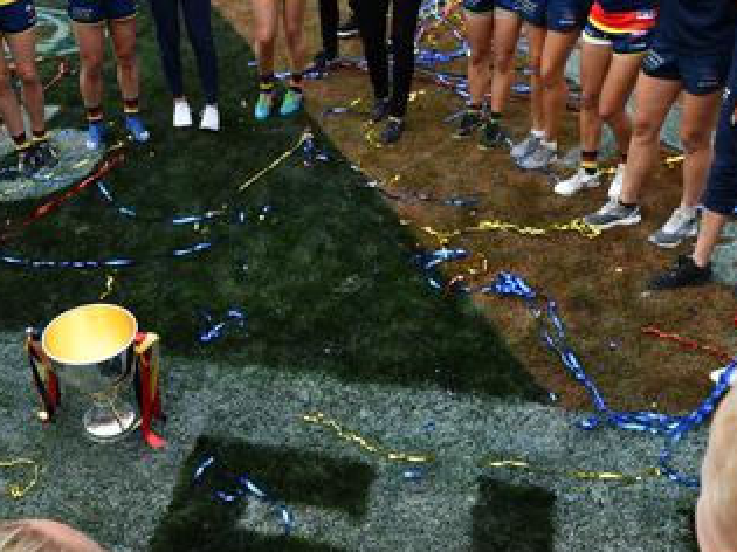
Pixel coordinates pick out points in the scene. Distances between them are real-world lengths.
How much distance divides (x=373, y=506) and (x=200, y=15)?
4.50 metres

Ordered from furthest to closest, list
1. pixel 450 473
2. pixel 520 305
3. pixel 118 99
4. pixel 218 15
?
pixel 218 15 → pixel 118 99 → pixel 520 305 → pixel 450 473

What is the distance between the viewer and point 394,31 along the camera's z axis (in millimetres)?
6941

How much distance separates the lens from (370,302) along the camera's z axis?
537 cm

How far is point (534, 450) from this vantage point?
4353 millimetres

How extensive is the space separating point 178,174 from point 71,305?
1.71 m

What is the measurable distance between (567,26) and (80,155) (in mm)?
3924

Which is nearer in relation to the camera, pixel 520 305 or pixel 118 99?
pixel 520 305

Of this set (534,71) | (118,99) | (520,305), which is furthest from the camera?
(118,99)

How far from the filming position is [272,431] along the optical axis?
4.45 metres

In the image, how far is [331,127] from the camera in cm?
741

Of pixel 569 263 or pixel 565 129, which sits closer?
pixel 569 263

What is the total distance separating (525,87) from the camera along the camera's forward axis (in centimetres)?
792

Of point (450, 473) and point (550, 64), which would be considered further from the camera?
point (550, 64)

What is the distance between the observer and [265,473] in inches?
165

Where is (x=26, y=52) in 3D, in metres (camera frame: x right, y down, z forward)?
(-2.57, -1.68, 6.35)

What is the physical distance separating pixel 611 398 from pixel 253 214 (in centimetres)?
280

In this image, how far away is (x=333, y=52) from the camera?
333 inches

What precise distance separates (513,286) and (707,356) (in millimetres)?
1138

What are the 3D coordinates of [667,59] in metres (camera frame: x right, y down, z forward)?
(1.73, -1.26, 5.20)

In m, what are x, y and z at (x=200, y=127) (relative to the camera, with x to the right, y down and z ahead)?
(-1.44, -1.27, 7.36)

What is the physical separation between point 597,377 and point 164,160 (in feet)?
12.6

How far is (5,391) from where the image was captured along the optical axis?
4.73 m
